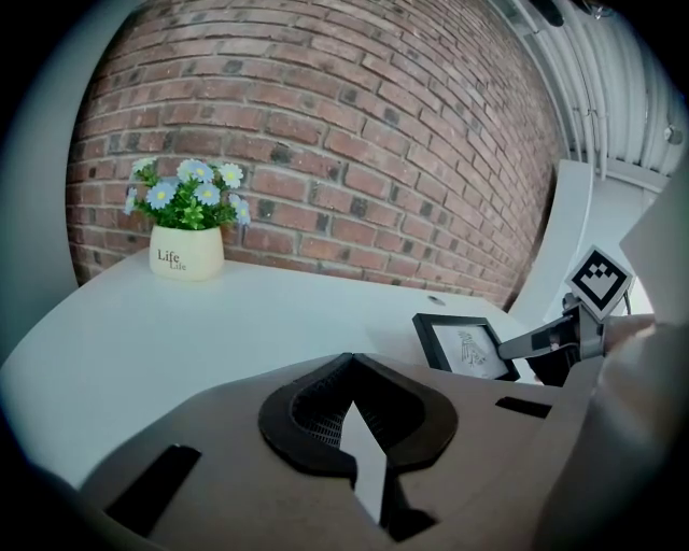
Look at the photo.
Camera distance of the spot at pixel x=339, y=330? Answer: The camera is separated from the spot at pixel x=339, y=330 by 22.0 cm.
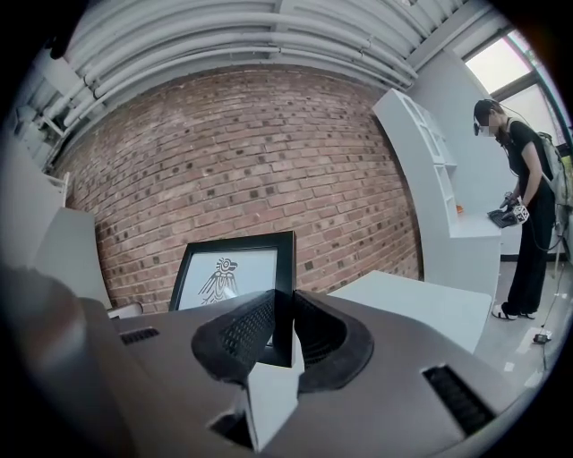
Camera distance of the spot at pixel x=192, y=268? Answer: The camera is separated from the spot at pixel x=192, y=268 by 13.9 cm.
